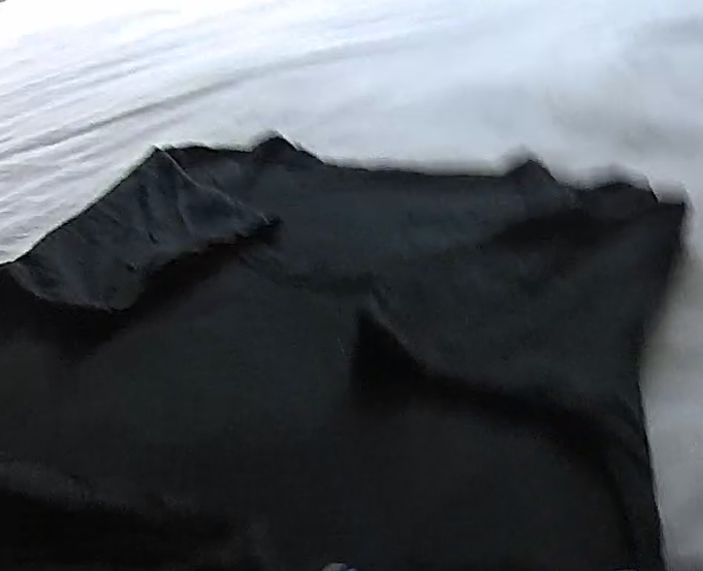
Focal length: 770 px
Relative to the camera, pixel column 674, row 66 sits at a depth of 25.1 in.
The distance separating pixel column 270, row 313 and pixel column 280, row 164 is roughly 6.7 in.
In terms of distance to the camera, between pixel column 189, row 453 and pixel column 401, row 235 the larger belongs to pixel column 401, row 235.
